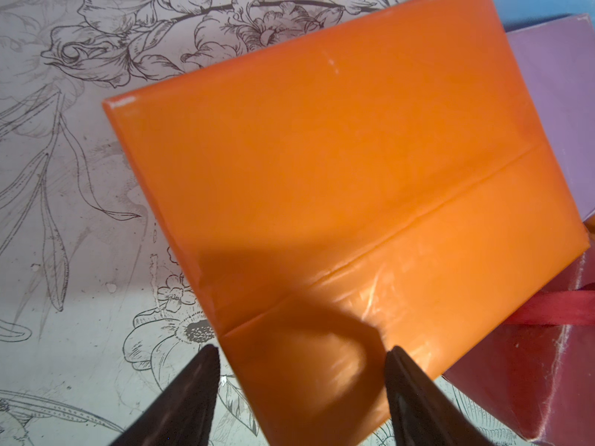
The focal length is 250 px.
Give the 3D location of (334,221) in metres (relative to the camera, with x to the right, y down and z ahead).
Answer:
(0.013, -0.001, 0.091)

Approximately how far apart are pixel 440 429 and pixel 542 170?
0.124 metres

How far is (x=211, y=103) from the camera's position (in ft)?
0.283

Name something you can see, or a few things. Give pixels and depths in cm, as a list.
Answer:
- big orange box (345,173): 9.3 cm

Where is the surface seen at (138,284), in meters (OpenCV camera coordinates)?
(-0.109, 0.040, 0.175)

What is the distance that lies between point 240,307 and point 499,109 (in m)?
0.141

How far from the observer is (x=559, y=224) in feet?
0.395

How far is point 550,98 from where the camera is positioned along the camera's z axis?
0.166 m

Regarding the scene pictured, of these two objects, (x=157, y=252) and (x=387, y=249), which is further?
(x=157, y=252)

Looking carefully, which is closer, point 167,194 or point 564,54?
point 167,194

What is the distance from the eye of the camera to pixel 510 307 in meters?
0.110

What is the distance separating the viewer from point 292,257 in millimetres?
87

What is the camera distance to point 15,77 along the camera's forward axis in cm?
16.5

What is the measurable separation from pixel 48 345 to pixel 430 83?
0.843 feet

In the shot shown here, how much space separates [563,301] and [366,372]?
0.525 feet

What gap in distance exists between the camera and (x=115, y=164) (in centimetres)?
17.5

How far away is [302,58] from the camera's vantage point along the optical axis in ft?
0.312
